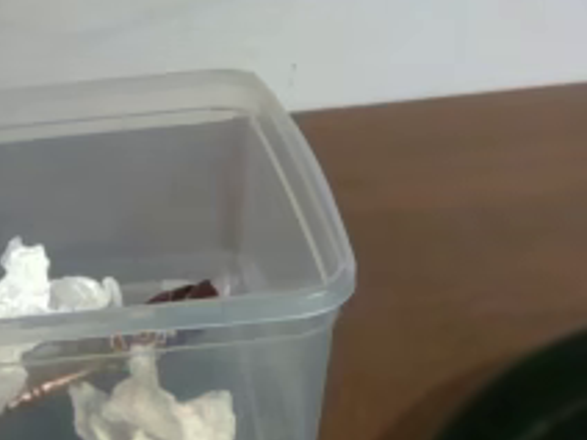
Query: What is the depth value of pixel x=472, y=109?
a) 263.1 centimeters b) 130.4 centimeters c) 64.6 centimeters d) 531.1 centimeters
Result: c
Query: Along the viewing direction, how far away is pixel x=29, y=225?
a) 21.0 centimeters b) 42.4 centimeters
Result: b
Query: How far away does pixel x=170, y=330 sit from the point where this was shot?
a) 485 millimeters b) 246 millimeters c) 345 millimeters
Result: b
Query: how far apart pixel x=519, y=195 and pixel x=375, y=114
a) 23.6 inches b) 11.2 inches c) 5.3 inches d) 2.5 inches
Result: c
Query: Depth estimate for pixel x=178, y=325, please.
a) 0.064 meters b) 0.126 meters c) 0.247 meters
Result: c
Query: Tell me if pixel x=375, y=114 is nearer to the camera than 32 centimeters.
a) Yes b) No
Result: b
